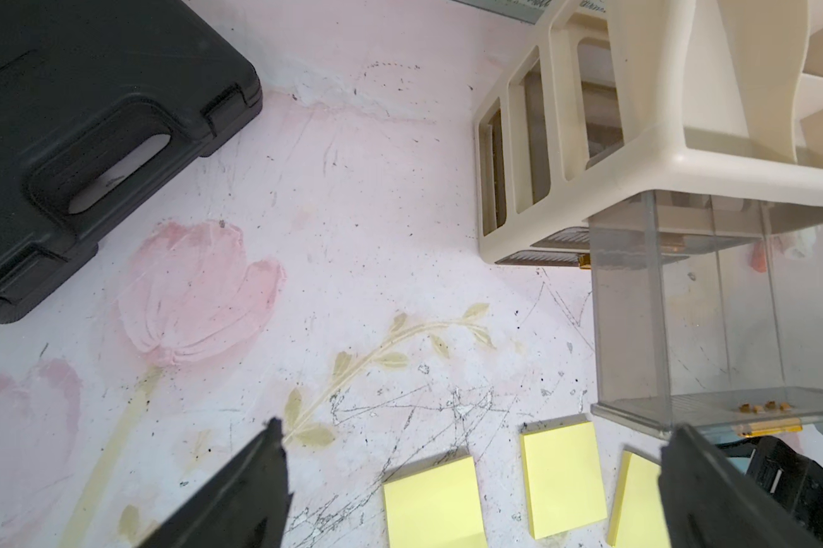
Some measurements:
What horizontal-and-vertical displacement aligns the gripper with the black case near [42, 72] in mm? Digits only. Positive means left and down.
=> [286, -38]
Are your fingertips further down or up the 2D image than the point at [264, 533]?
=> up
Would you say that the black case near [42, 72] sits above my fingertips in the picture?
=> yes
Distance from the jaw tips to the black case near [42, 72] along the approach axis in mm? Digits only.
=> 227
